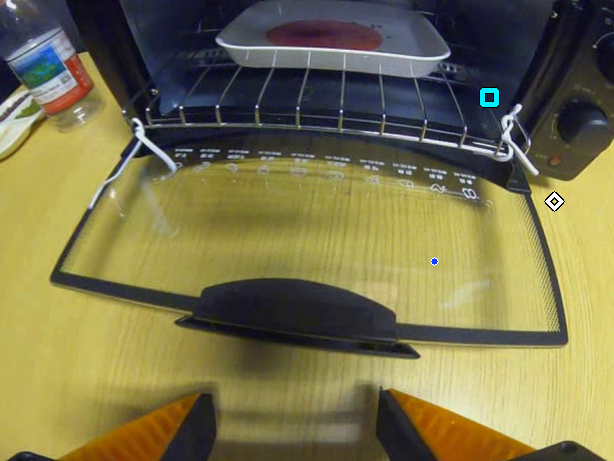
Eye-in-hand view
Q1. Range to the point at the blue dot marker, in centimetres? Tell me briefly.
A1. Close to 19.0 cm.

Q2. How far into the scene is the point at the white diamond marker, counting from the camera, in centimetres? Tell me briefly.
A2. I'd say 21.4 cm.

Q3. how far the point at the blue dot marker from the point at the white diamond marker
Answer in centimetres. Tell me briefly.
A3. 12.6 cm

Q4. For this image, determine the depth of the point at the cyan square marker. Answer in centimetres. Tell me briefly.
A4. 20.6 cm.

